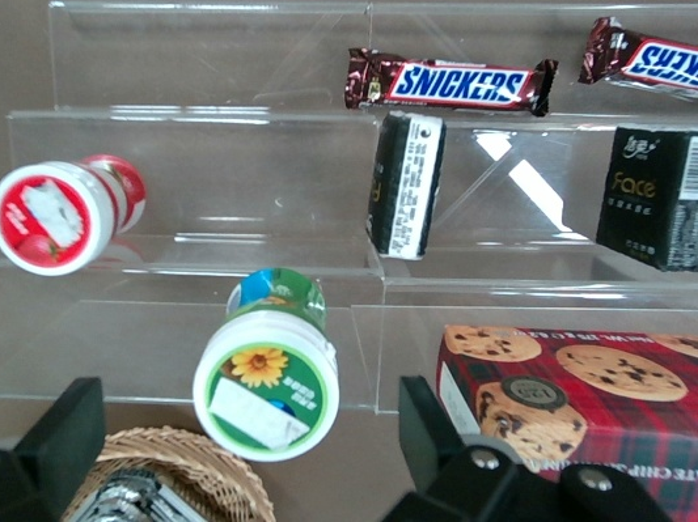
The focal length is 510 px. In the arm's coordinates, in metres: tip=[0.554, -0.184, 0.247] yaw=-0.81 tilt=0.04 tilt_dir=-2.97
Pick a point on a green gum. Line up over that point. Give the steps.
Green gum: pixel (266, 382)
Going straight down, the gripper lands at: (260, 343)
Error right in the image: about 0.002 m
Error up in the image: about -0.015 m
Image right, in the arm's axes = (cos(yaw), sin(yaw)) = (cos(-0.81), sin(-0.81)) = (0.689, -0.724)
Image up, in the arm's axes = (-sin(yaw), cos(yaw)) = (0.724, 0.689)
Move = error right * image right + error up * image up = 0.002 * (0.689, -0.724) + (-0.015) * (0.724, 0.689) = (-0.009, -0.012) m
Goal = tip + move = (0.554, -0.184) + (-0.009, -0.012) = (0.545, -0.196) m
Distance to move = sqrt((-0.009)^2 + (-0.012)^2) = 0.015 m
Lined up before moving (within 0.02 m)? 0.015 < 0.02, so yes
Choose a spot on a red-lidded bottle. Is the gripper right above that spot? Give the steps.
Red-lidded bottle: pixel (62, 215)
Going straight down, the gripper lands at: (260, 343)
Error right in the image: about -0.097 m
Error up in the image: about 0.039 m
Image right, in the arm's axes = (cos(yaw), sin(yaw)) = (cos(-0.81), sin(-0.81)) = (0.689, -0.724)
Image up, in the arm's axes = (-sin(yaw), cos(yaw)) = (0.724, 0.689)
Move = error right * image right + error up * image up = -0.097 * (0.689, -0.724) + 0.039 * (0.724, 0.689) = (-0.039, 0.097) m
Goal = tip + move = (0.554, -0.184) + (-0.039, 0.097) = (0.515, -0.087) m
Distance to move = sqrt((-0.039)^2 + 0.097^2) = 0.105 m
Lined up (within 0.02 m)? 0.105 >= 0.02, so no
